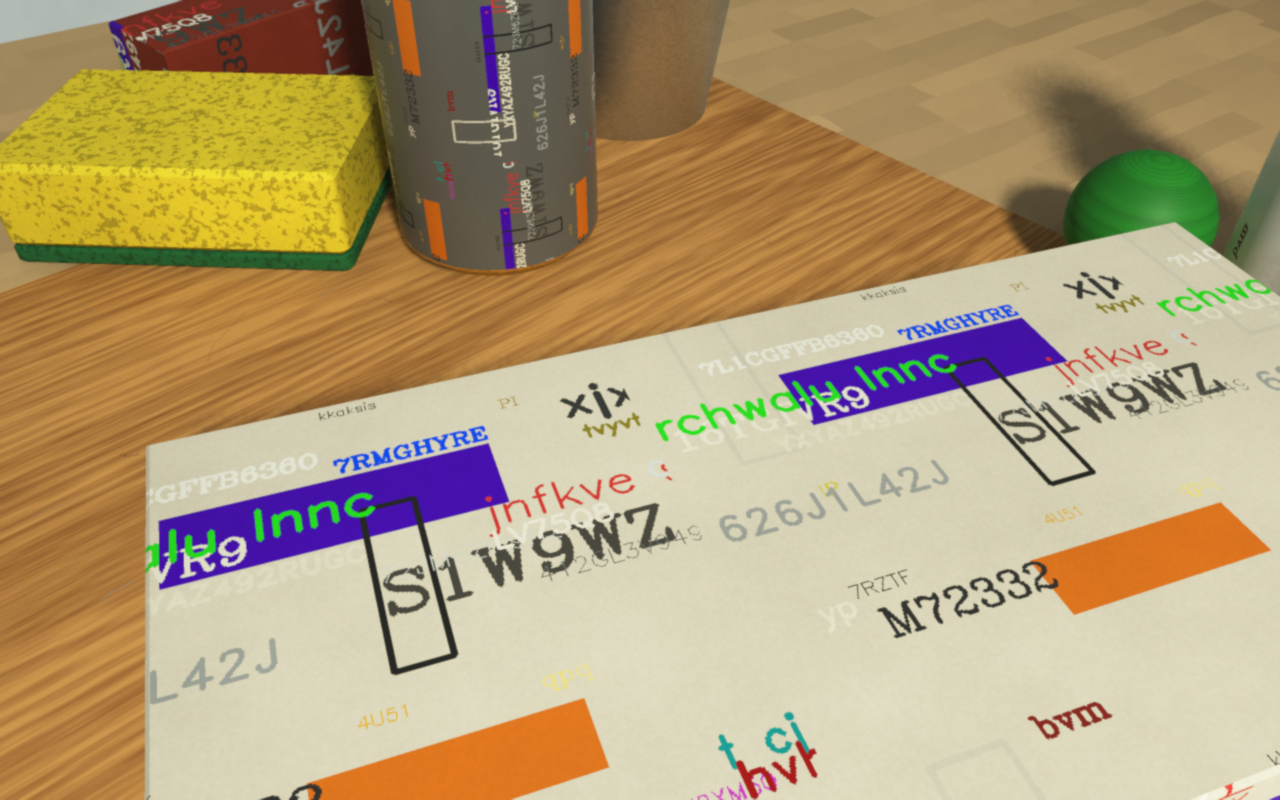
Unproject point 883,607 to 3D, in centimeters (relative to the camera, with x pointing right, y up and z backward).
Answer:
(3.6, -3.1, -15.2)

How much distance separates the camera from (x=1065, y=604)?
0.499 feet

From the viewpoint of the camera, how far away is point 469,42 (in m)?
0.273

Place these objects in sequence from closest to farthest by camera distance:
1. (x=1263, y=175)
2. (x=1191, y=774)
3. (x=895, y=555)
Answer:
1. (x=1191, y=774)
2. (x=895, y=555)
3. (x=1263, y=175)

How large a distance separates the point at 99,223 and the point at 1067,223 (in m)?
0.299

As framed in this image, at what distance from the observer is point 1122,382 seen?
0.190m

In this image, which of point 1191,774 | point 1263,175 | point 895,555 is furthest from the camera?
point 1263,175

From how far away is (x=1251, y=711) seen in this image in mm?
139

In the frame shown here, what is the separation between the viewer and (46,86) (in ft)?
1.415

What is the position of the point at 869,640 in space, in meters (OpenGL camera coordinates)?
(0.033, -0.034, -0.147)

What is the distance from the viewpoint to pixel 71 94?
1.133 feet

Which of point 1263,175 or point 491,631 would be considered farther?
point 1263,175

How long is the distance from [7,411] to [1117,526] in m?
0.273

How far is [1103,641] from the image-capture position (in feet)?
0.483

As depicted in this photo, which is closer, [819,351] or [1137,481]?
[1137,481]

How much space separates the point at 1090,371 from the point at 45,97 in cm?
42.0

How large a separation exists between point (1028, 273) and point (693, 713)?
129 millimetres

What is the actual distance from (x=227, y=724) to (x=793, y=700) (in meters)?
0.076

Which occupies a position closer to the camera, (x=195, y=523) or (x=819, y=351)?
(x=195, y=523)

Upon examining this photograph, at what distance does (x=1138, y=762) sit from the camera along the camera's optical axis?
0.133 m

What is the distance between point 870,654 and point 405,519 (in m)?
0.075

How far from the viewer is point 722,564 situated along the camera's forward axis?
15.8 cm

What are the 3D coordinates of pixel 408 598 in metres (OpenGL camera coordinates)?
(-0.034, -0.029, -0.152)
